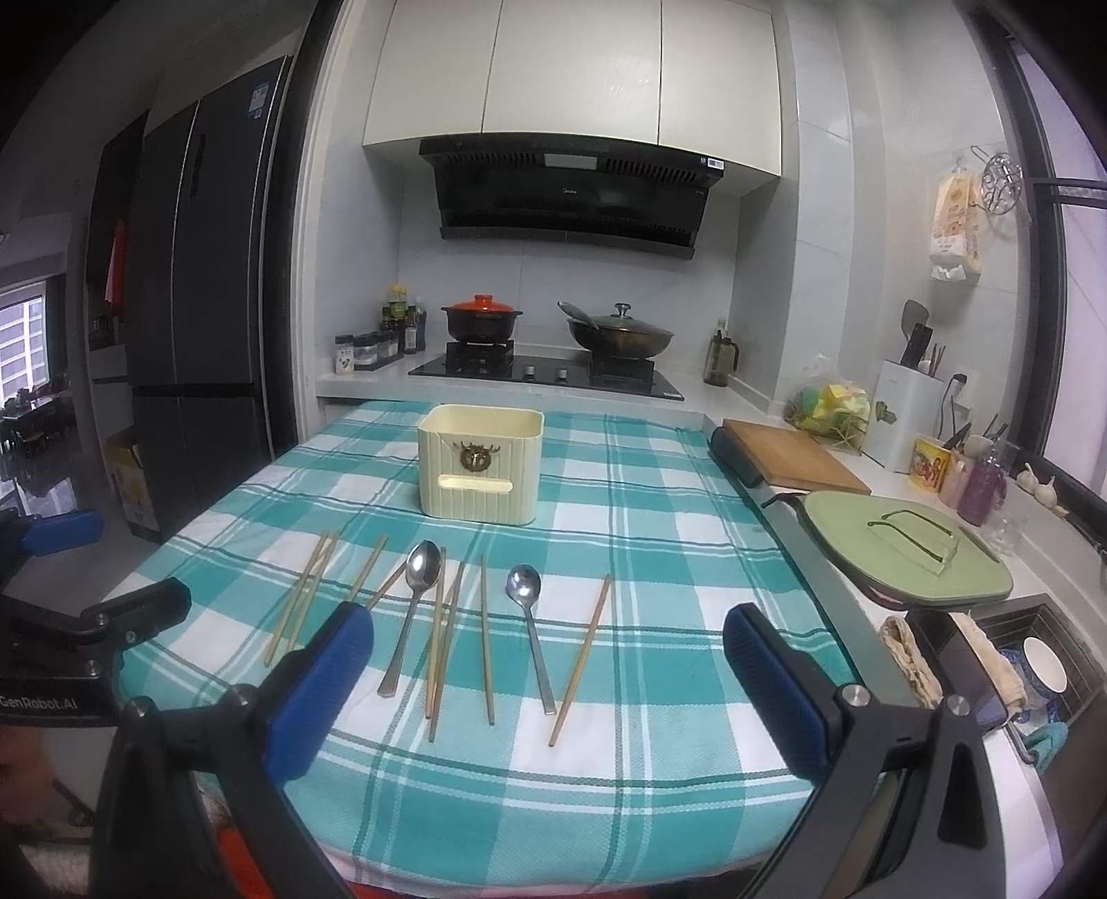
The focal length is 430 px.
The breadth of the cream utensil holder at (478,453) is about 15.4 cm.
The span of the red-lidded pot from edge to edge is 20.1 cm.
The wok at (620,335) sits 109.4 cm from the camera.
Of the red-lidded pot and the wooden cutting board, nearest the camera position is the wooden cutting board.
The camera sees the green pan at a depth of 40.5 cm.
